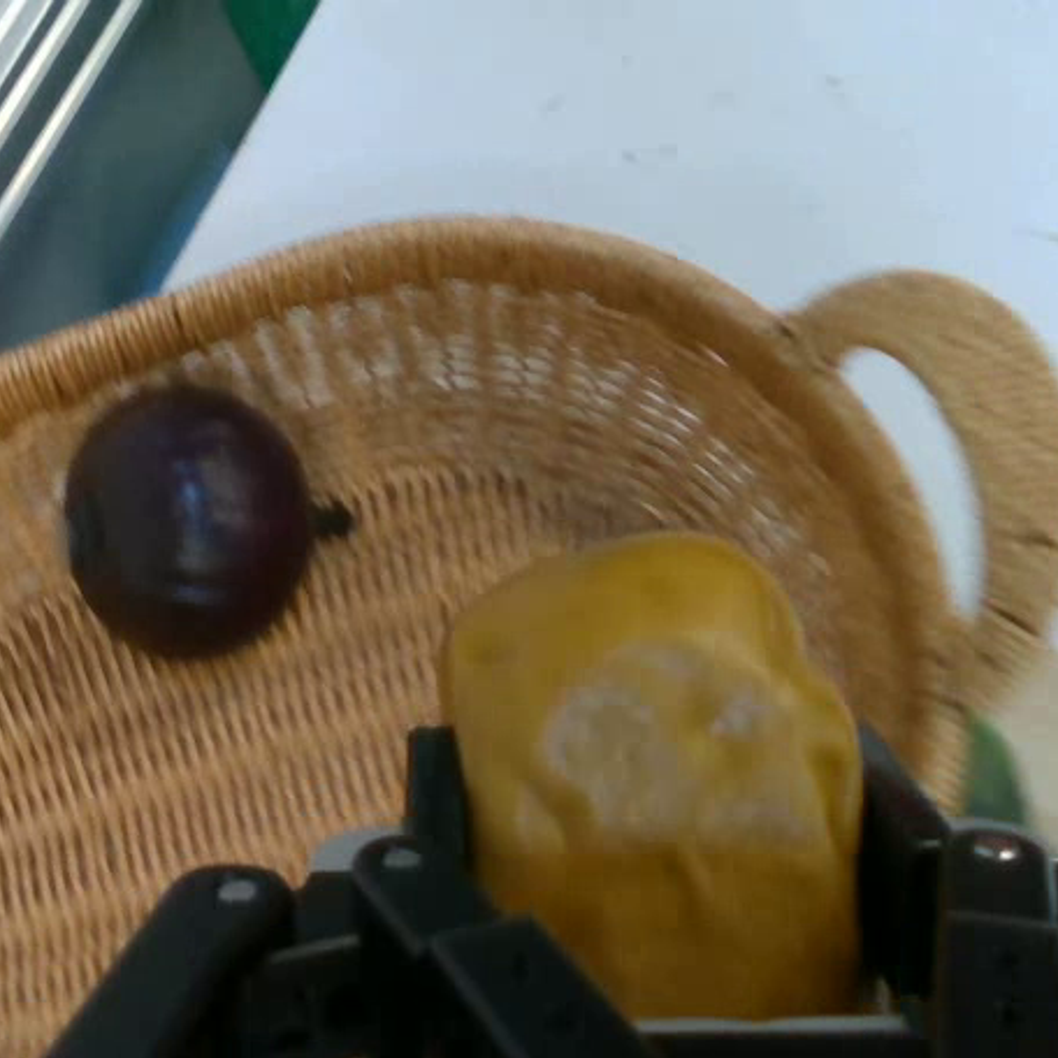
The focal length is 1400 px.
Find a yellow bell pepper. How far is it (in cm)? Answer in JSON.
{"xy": [660, 778], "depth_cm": 15.3}
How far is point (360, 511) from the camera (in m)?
0.442
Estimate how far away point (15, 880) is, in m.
0.429
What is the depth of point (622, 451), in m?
0.421
